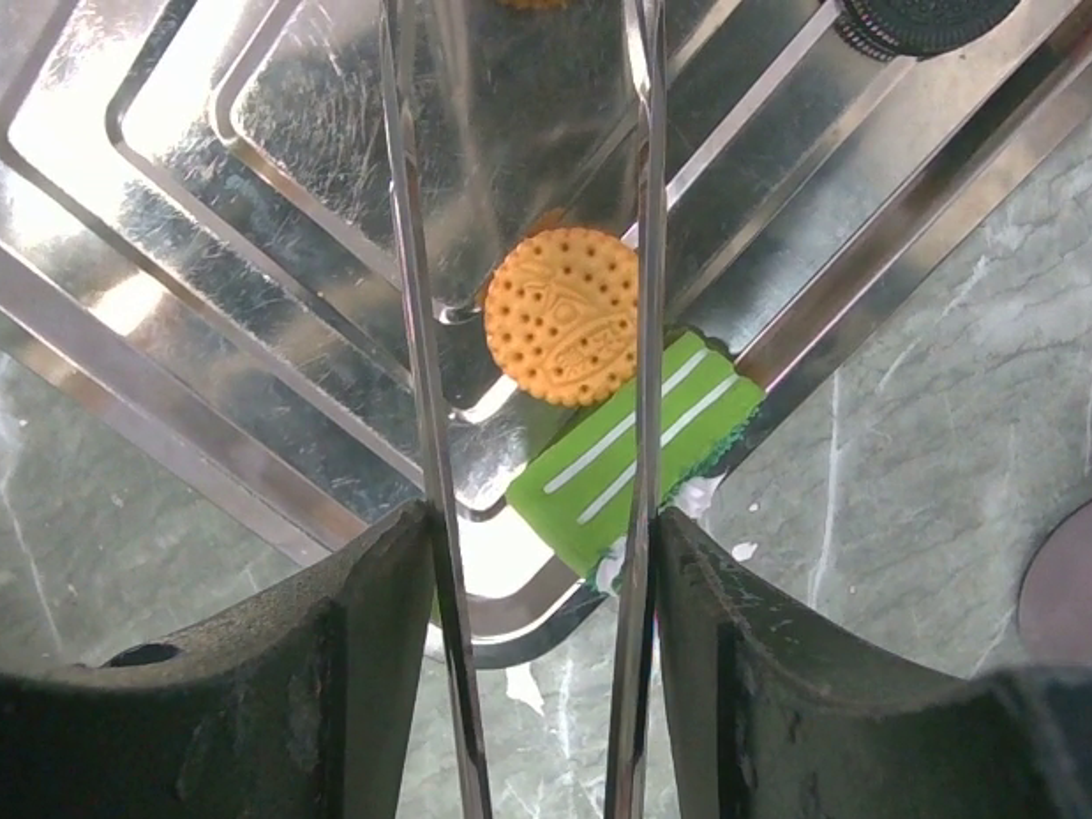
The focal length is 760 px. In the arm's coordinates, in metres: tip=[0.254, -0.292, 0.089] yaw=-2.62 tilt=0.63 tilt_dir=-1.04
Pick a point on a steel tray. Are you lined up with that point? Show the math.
Steel tray: pixel (94, 265)
Where the gripper would land, going straight down: (552, 450)
Error right in the image ≈ -0.134 m
Error up in the image ≈ 0.042 m
Image right, in the arm's axes = (cos(yaw), sin(yaw)) = (cos(-2.62), sin(-2.62)) = (-0.867, -0.498)
Image up, in the arm's axes = (-sin(yaw), cos(yaw)) = (0.498, -0.867)
Move = error right · image right + error up · image up = -0.134 · (-0.867, -0.498) + 0.042 · (0.498, -0.867) = (0.137, 0.030) m
Target = tip + move = (0.254, -0.292) + (0.137, 0.030) = (0.391, -0.262) m
Distance to move = √(0.137² + 0.030²) = 0.140 m
Lined up (within 0.02 m)? 0.140 ≥ 0.02, so no
